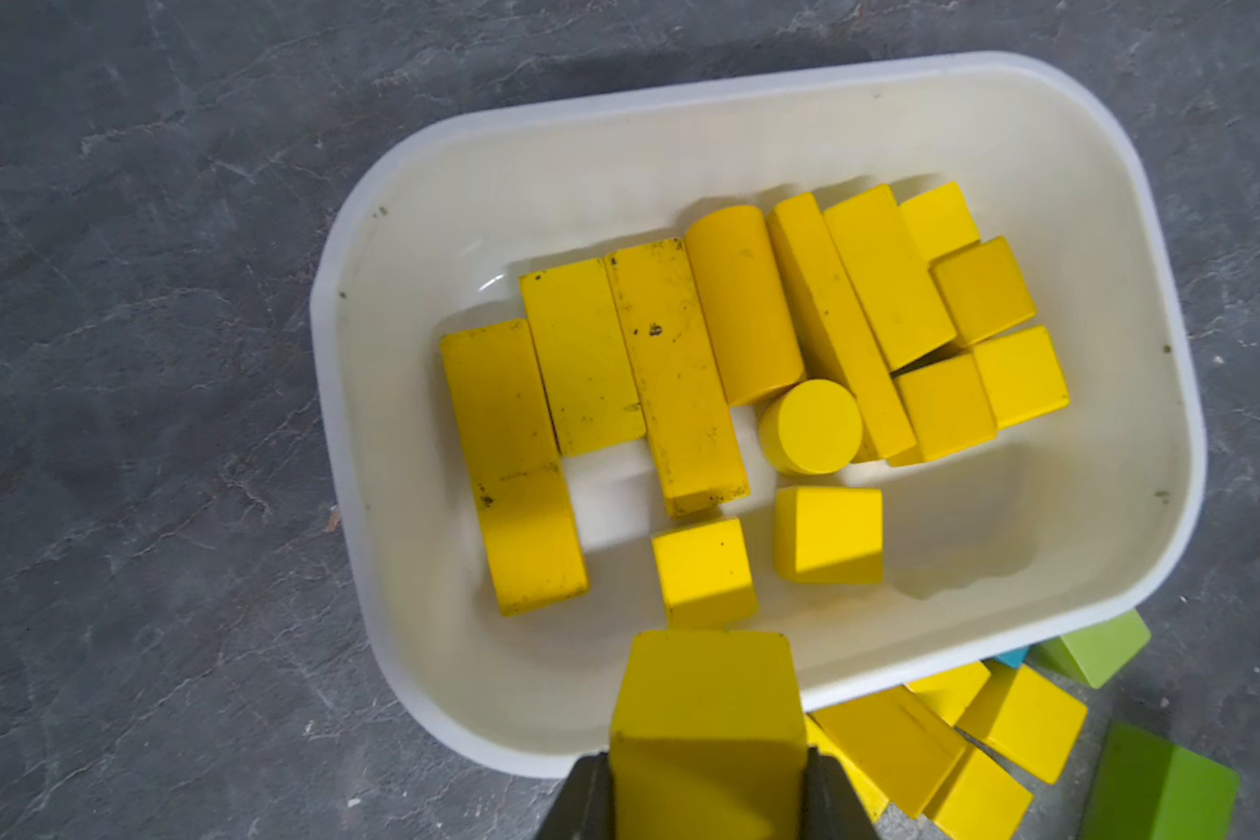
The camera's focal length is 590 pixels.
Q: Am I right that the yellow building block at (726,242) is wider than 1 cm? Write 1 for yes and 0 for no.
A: 1
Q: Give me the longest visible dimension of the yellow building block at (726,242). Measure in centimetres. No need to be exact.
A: approximately 6 cm
